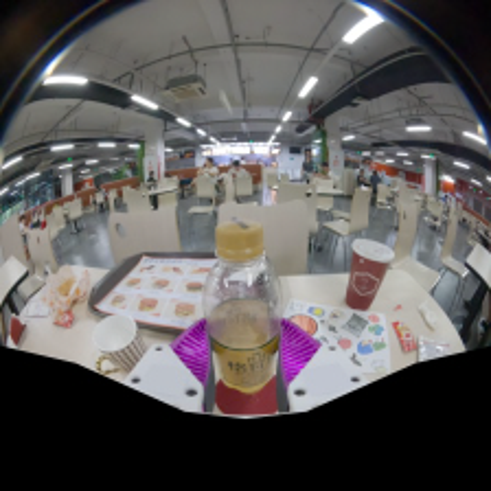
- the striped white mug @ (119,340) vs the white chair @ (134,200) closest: the striped white mug
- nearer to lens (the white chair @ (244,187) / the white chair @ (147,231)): the white chair @ (147,231)
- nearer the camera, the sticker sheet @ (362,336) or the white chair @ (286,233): the sticker sheet
